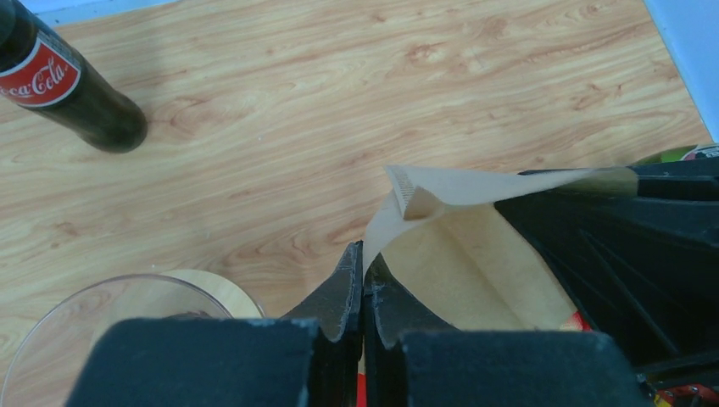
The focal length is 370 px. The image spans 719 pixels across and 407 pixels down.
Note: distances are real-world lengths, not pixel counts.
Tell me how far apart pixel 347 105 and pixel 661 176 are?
372 millimetres

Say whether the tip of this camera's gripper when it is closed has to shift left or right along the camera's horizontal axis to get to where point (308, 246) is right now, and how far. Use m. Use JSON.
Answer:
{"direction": "left", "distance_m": 0.064}

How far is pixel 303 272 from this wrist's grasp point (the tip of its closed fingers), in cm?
27.7

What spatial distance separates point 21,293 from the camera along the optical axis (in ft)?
1.224

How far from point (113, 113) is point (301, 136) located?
189 mm

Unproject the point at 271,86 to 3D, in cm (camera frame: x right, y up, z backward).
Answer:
(-11.5, 14.6, -44.5)

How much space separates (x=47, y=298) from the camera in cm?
37.5

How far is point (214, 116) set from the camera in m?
0.430

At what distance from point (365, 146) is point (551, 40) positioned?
1.019 feet

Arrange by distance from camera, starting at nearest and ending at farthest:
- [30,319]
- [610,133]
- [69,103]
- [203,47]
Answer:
[69,103] < [30,319] < [203,47] < [610,133]

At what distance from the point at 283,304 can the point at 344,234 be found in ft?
0.337

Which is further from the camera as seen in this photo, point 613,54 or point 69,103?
point 613,54

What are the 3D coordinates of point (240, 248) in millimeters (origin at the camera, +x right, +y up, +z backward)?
(-140, -46, -408)

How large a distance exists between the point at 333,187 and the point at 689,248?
0.358m

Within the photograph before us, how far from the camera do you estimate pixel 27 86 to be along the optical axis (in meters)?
0.264

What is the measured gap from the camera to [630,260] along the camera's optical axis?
12.2 centimetres

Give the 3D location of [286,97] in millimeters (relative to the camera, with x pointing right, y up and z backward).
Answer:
(-97, 133, -445)

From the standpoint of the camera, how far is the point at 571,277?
0.144 meters

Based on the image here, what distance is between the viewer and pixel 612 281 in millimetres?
129

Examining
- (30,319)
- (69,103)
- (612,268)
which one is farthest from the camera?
(30,319)

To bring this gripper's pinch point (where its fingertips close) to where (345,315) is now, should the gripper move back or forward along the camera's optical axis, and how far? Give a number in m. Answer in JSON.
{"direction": "back", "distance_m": 0.071}

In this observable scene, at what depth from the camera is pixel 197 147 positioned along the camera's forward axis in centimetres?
42.1

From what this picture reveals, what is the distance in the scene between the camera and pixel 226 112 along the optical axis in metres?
0.433

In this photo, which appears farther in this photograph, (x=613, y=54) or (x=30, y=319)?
(x=613, y=54)

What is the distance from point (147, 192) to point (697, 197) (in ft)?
1.488

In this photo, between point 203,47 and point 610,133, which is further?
point 610,133

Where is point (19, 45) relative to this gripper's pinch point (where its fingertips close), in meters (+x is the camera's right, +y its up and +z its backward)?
(-0.231, 0.126, -0.095)
